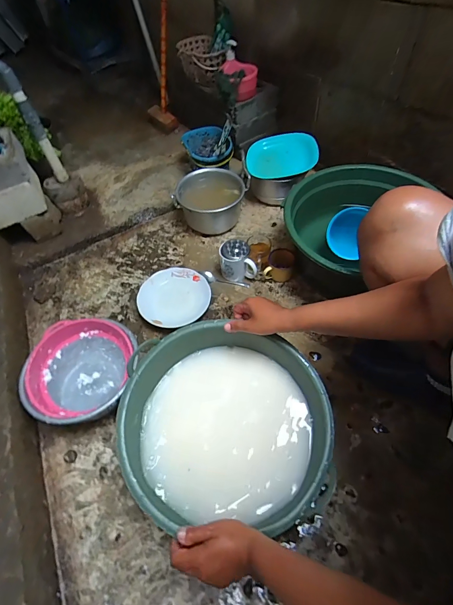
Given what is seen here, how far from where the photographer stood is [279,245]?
38.21 inches

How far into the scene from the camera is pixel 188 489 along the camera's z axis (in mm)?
543

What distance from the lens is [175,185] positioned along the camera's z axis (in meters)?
1.125

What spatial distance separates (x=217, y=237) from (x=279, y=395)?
0.564 m

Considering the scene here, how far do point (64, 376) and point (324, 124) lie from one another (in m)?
1.053

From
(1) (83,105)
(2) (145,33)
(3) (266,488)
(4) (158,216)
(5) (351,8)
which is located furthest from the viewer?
(1) (83,105)

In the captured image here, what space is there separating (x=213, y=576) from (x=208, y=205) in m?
0.862

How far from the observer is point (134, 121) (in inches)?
61.08

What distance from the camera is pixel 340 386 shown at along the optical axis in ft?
2.409

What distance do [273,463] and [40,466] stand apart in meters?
0.453

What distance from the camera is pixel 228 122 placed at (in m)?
1.015

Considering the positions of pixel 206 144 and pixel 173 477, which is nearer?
pixel 173 477

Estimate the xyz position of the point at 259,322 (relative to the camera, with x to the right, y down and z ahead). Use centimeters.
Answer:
(5.9, 3.5, 57.7)

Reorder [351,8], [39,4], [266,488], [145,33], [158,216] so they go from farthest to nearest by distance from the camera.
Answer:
[39,4]
[145,33]
[158,216]
[351,8]
[266,488]

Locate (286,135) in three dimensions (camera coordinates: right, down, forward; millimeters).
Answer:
(204, -569, 1039)

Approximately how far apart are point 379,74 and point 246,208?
0.515 m

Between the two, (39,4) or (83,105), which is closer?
(83,105)

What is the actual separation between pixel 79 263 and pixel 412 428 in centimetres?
97.4

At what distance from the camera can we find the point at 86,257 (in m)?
0.991

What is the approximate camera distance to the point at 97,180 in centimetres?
117.6

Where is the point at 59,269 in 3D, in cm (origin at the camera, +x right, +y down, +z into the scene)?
(-51.5, -10.6, 96.6)

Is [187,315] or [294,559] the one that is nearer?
[294,559]

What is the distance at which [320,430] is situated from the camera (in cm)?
56.9
